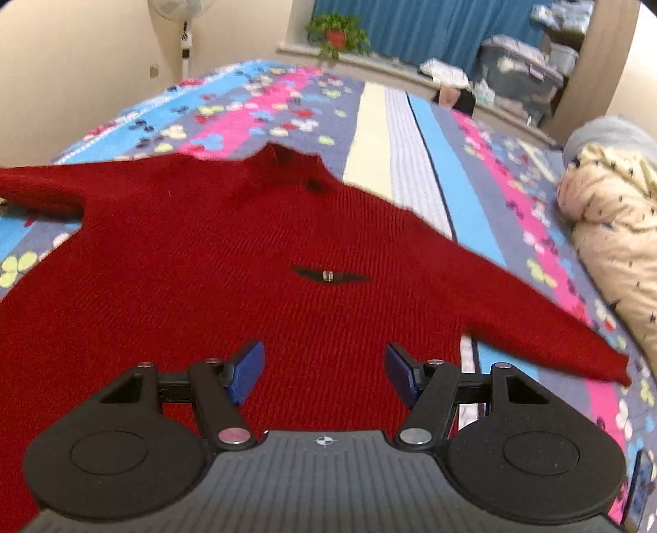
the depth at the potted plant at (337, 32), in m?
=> 1.561 metres or so.
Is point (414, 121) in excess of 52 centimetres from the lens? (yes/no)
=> yes
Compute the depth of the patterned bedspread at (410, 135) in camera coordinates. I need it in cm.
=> It's 88.0 centimetres away.
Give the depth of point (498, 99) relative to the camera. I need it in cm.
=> Looks like 159.8 centimetres.
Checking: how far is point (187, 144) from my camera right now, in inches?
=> The camera is 22.9 inches from point (187, 144).
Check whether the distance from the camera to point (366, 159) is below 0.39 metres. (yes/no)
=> no
